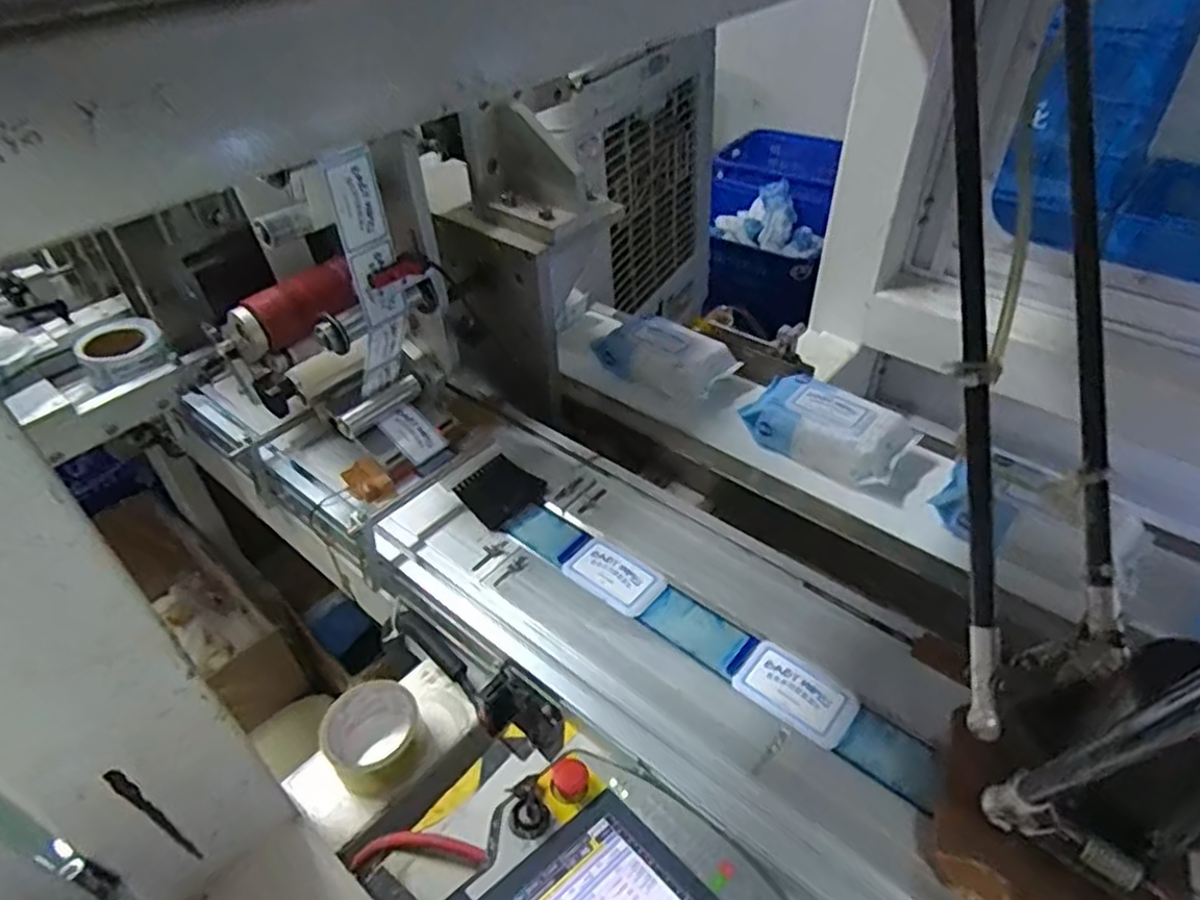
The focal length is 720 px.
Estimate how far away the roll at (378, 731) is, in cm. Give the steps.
Edge pixels: (372, 680), (372, 798)
Real size ≈ 11.0 cm
Apparent size = 798 - 680 = 118 px
Depth = focal length * real size / apparent size = 720 * 11.0 / 118 = 67.1 cm
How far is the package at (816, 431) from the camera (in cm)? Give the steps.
Edge pixels: (739, 408), (890, 475)
Real size ≈ 20.3 cm
Apparent size = sqrt((890 - 739)^2 + (475 - 408)^2) = 165 px
Depth = focal length * real size / apparent size = 720 * 20.3 / 165 = 88.6 cm
